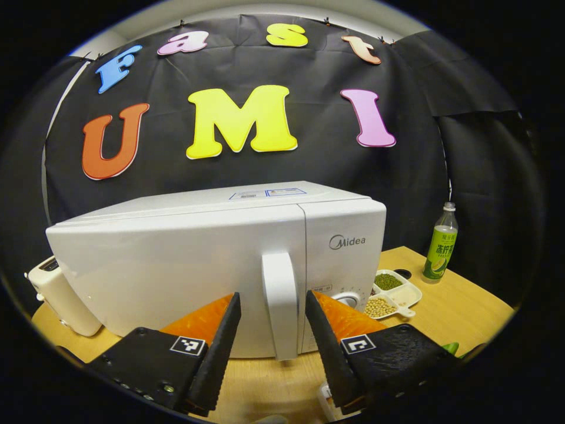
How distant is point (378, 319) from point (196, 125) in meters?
0.707

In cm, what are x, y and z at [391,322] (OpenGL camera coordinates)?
(19.2, -21.5, -23.2)

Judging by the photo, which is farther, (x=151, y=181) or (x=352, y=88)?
(x=352, y=88)

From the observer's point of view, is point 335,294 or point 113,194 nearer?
point 335,294

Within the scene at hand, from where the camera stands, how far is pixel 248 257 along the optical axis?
0.422ft

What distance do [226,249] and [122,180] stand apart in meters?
0.554

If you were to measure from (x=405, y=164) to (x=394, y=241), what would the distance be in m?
0.337

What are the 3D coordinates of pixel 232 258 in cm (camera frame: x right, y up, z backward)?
(-3.5, -3.8, -12.7)

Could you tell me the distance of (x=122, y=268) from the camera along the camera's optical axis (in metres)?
0.114

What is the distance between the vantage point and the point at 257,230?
0.126m

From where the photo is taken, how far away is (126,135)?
1.296ft

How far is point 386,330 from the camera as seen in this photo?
0.066 m

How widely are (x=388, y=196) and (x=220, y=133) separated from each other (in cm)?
61.0

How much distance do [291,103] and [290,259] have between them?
593 mm

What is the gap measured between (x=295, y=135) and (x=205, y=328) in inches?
22.94

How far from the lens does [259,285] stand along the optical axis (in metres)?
0.136

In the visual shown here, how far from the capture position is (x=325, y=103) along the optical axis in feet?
1.773

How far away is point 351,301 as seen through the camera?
15.4 centimetres

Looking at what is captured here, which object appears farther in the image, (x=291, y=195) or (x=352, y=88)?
(x=352, y=88)

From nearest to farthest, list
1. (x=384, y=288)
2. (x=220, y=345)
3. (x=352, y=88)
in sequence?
(x=220, y=345)
(x=384, y=288)
(x=352, y=88)

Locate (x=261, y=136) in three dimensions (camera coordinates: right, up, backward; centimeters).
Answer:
(-6.1, 25.9, -52.4)

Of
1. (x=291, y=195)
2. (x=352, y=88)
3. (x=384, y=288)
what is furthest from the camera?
(x=352, y=88)

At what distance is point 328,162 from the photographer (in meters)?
0.566
